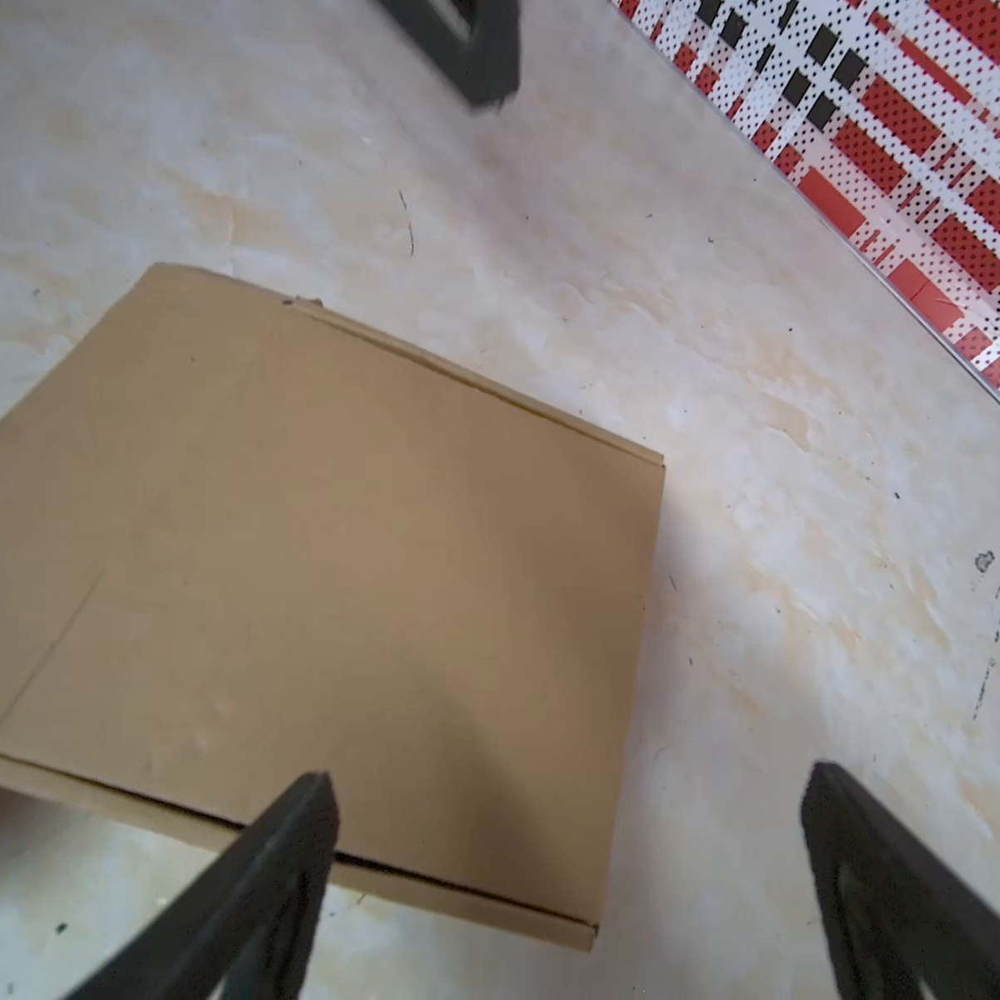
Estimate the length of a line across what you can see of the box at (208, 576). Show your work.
True size ≈ 16.5 cm
Opposite edges: (205, 844), (213, 273)
Size in pixels = sqrt((213 - 205)^2 + (844 - 273)^2) = 571 px
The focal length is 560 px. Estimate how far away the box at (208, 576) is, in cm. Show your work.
Depth = focal length * true size / size in pixels = 560 * 16.5 / 571 = 16.2 cm
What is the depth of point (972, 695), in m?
0.293
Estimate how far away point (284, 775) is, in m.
0.141
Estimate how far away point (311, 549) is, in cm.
16.7
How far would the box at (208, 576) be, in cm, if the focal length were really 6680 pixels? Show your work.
Depth = focal length * true size / size in pixels = 6680 * 16.5 / 571 = 193.0 cm
